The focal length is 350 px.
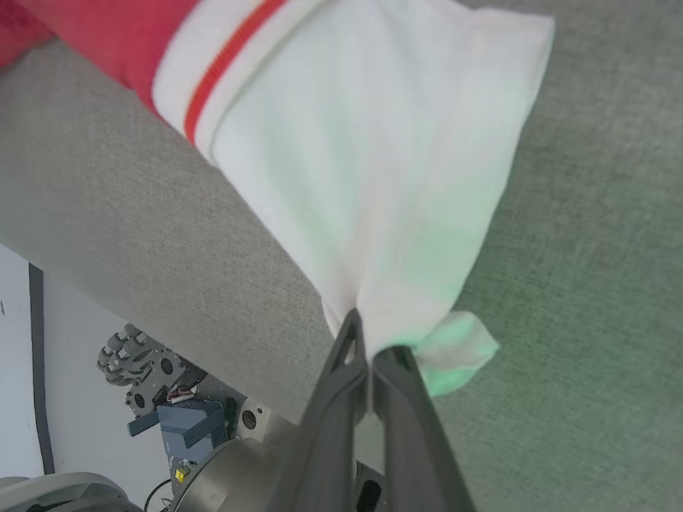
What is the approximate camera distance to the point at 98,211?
0.615 feet

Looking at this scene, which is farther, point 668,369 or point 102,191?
point 102,191

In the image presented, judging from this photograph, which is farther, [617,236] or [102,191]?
[102,191]

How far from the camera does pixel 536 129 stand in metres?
0.09

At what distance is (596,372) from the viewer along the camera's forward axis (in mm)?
95

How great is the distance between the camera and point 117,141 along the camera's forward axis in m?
0.17

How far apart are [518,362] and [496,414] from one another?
0.069 ft

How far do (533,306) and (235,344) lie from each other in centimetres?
12.3

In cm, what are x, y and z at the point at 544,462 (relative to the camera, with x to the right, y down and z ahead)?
(6.5, 6.6, 10.8)

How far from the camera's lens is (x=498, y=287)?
10.2cm

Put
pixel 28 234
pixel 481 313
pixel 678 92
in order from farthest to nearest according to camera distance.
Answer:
pixel 28 234 > pixel 481 313 > pixel 678 92

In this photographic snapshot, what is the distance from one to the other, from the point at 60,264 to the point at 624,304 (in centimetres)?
28.9

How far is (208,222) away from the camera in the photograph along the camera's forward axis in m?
0.15

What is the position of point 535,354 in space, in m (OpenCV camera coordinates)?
(0.058, 0.029, 0.102)

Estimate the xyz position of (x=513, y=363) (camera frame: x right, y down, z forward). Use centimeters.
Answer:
(5.3, 3.3, 10.5)

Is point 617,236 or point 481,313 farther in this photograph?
point 481,313

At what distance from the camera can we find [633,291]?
0.09 m

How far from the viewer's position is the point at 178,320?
0.18 metres

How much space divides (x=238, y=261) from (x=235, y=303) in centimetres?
2.0

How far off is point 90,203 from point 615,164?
0.741 ft

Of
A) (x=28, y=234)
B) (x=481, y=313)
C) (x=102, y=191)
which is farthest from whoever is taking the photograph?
(x=28, y=234)

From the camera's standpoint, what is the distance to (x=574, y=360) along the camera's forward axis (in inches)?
3.82

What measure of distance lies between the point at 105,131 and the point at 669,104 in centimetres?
20.9
